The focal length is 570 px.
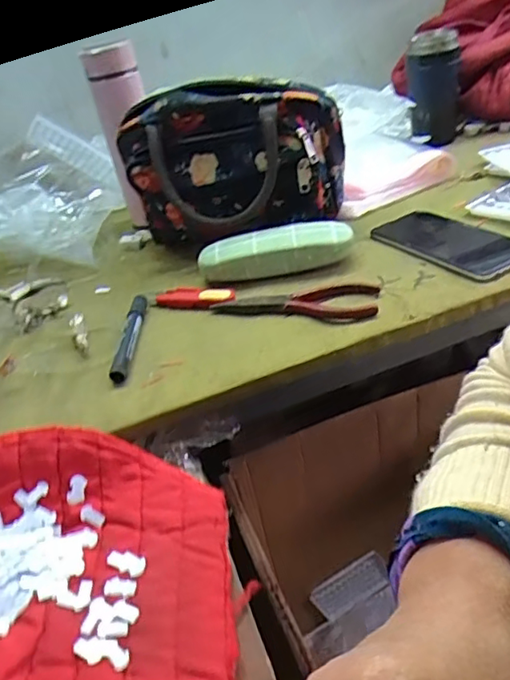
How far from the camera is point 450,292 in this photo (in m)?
0.504

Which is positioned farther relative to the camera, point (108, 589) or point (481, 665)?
point (108, 589)

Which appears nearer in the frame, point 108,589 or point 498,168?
point 108,589

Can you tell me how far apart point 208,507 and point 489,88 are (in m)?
0.779

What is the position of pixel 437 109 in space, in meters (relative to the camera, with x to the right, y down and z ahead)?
(0.274, -0.347, 0.864)

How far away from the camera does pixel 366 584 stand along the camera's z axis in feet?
3.090

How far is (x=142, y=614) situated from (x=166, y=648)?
2.7 cm

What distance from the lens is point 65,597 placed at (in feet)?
1.149

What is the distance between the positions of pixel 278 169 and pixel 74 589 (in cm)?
44.3

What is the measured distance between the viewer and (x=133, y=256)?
2.379 ft

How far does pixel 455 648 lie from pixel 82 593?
24.4 cm

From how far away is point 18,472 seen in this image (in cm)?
41.1

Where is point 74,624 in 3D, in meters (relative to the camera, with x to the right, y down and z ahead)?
(-0.106, 0.167, 0.336)

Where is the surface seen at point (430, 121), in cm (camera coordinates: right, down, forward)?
(26.8, -33.4, 88.0)

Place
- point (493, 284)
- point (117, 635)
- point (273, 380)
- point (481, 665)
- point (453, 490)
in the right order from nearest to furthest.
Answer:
1. point (481, 665)
2. point (453, 490)
3. point (117, 635)
4. point (273, 380)
5. point (493, 284)

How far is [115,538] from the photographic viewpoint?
1.259ft

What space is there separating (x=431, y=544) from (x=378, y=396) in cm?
51.7

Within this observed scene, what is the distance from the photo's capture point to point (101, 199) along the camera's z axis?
864 mm

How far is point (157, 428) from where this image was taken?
44.5 cm

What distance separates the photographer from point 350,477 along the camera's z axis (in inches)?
31.24

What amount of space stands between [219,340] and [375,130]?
550mm

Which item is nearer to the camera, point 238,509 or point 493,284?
point 493,284

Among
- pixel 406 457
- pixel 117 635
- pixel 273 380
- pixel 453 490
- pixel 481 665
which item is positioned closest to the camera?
pixel 481 665
